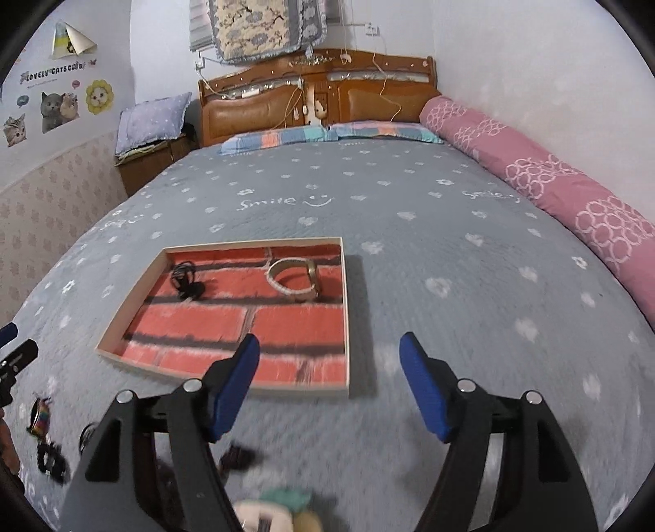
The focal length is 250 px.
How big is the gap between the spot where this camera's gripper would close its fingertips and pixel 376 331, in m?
0.166

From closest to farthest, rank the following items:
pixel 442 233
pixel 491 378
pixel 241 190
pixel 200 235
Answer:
pixel 491 378
pixel 442 233
pixel 200 235
pixel 241 190

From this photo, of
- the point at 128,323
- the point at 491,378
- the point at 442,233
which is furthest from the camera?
the point at 442,233

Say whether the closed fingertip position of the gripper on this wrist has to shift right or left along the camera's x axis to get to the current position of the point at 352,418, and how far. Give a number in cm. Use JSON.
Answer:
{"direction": "right", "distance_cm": 2.1}

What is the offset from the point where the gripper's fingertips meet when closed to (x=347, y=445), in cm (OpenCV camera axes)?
(1.6, 11.9, 5.2)

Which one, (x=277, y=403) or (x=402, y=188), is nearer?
(x=277, y=403)

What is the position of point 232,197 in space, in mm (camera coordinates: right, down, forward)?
(-273, -202, 664)

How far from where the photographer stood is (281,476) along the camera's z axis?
159mm

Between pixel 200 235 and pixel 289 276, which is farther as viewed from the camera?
pixel 200 235

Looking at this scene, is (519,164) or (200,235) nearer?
(200,235)

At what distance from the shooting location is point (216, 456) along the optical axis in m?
0.168

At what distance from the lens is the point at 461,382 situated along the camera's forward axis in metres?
0.073

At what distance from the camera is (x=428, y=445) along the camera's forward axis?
0.558 feet

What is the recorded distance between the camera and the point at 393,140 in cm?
122.2

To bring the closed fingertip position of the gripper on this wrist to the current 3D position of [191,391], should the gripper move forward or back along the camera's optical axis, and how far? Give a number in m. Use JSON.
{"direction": "back", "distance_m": 0.061}

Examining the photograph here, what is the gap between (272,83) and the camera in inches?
56.42

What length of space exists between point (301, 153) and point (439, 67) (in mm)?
1384

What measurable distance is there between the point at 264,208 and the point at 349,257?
27.6 cm

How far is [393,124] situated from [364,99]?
32.8cm

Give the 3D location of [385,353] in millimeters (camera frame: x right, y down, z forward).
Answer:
(61, 91, 257)

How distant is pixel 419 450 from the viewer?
168mm

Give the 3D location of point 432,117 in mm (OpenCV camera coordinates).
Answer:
(637, -928, 1249)

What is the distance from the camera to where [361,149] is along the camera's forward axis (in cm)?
104.2

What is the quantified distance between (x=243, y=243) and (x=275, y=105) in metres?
1.524

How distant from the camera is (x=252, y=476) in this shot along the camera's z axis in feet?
0.513

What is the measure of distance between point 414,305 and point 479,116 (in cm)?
130.0

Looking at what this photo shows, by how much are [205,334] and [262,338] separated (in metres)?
0.079
